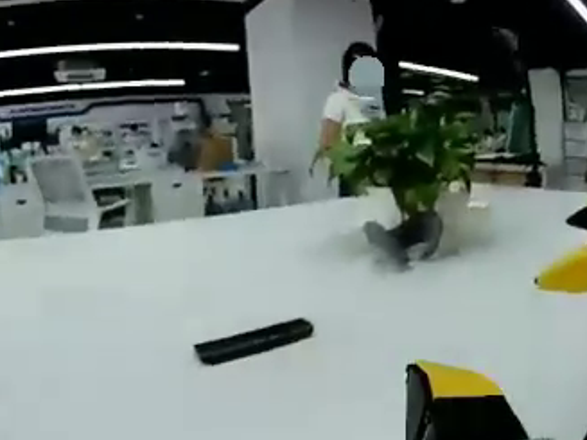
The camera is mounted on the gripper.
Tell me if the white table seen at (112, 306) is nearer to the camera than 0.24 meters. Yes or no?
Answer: no
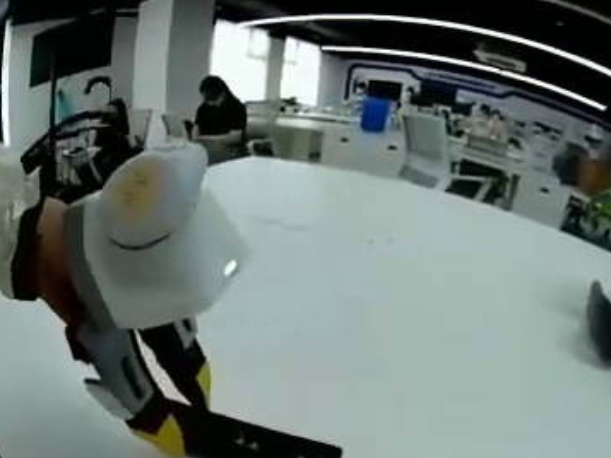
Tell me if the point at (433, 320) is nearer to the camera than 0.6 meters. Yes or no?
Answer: yes
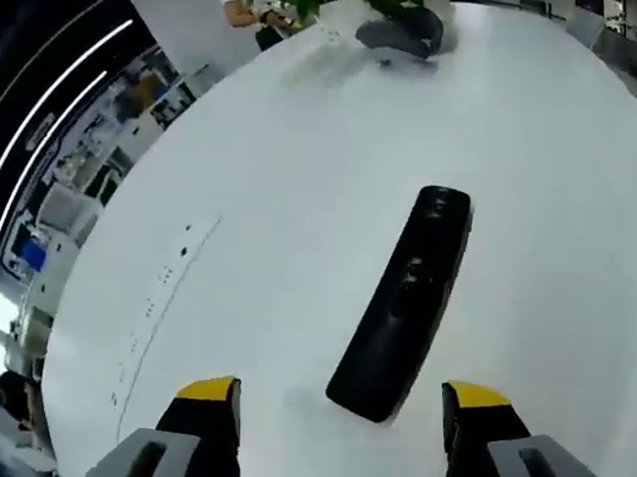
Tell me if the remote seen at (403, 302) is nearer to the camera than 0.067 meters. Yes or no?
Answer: no
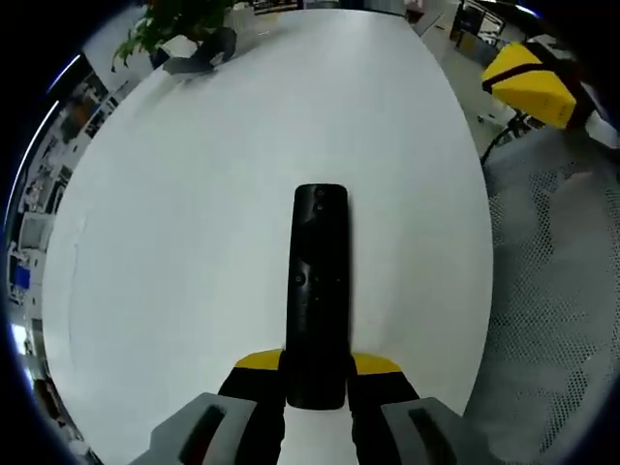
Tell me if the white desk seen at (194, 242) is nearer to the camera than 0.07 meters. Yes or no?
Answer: no
